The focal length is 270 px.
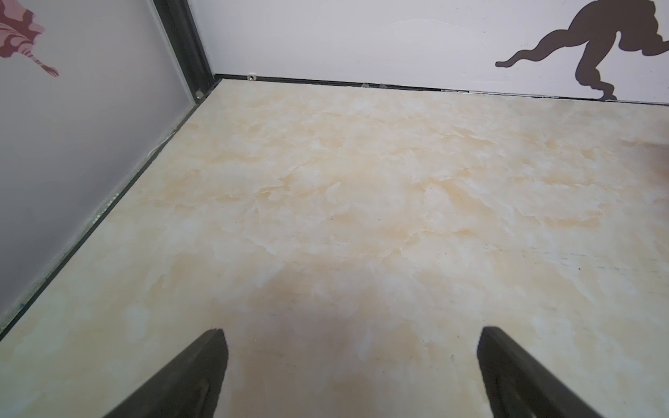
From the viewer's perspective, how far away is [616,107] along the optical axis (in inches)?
13.78

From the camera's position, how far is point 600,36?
13.49 inches

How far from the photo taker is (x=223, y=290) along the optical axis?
194 mm

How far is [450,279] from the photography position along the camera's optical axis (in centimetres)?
19.6

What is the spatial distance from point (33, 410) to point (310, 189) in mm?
205

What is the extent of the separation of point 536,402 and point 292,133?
0.29 meters

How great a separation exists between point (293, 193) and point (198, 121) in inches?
6.55

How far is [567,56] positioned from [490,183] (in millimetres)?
284

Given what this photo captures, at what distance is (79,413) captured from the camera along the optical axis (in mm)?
154

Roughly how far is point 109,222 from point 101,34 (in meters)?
0.22

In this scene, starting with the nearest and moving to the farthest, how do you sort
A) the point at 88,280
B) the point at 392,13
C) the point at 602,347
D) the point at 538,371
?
the point at 538,371
the point at 602,347
the point at 88,280
the point at 392,13

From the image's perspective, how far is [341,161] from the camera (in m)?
0.28

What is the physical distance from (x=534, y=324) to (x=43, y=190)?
16.79 inches

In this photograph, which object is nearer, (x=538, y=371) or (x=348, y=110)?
(x=538, y=371)

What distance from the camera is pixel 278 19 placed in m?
0.38

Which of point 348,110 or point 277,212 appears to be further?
point 348,110

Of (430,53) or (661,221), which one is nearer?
(661,221)

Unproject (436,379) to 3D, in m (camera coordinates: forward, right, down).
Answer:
(0.158, 0.060, 0.093)

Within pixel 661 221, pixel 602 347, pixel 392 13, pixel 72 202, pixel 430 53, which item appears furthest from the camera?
pixel 430 53

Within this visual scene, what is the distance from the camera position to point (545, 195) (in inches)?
9.69

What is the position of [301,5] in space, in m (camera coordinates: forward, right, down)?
(0.365, -0.046, -0.268)

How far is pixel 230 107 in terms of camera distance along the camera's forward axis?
344 millimetres

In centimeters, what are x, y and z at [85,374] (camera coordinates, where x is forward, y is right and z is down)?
(16.5, -14.2, 8.8)
